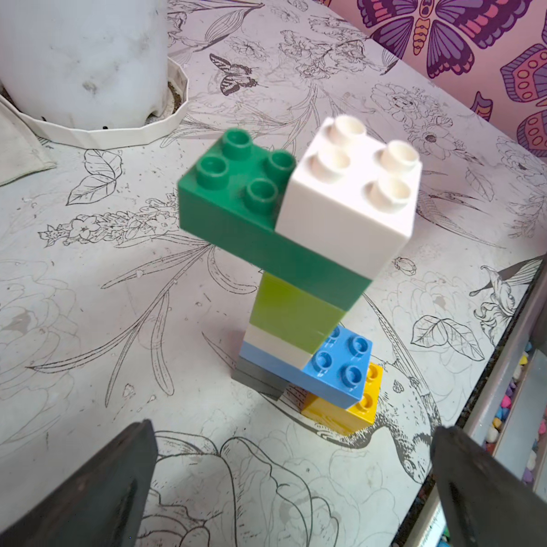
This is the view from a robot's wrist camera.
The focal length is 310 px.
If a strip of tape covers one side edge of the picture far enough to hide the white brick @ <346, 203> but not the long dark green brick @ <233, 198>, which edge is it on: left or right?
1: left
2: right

2

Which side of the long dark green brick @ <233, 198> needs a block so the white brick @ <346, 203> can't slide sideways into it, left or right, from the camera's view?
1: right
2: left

1

